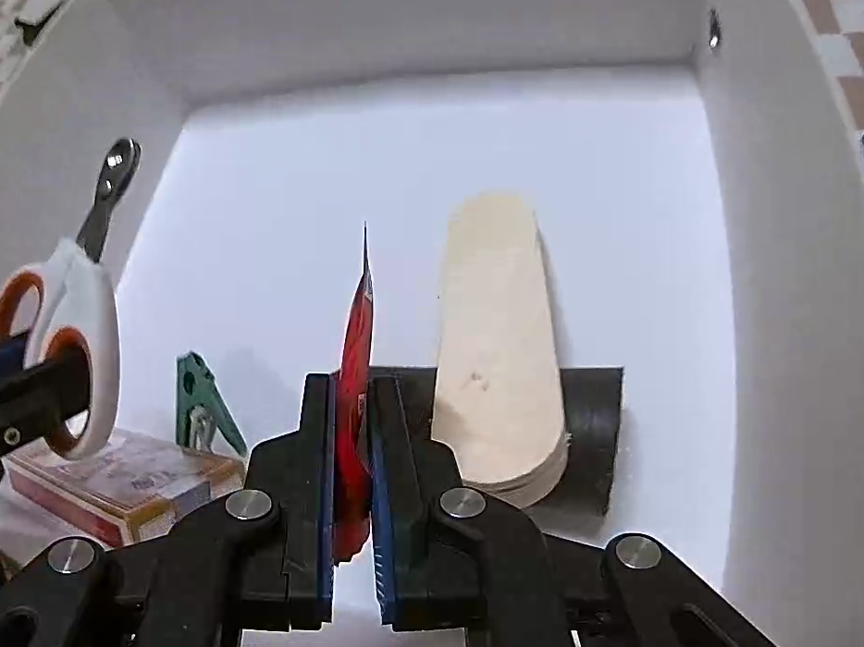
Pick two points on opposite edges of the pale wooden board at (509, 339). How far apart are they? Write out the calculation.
Physical span ≈ 3.2 cm
Endpoints: (441, 343), (553, 337)
Apparent span = √((553 − 441)² + (343 − 337)²) = 112 px
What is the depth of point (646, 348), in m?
0.187
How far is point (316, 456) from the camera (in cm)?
9.0
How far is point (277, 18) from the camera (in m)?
0.277
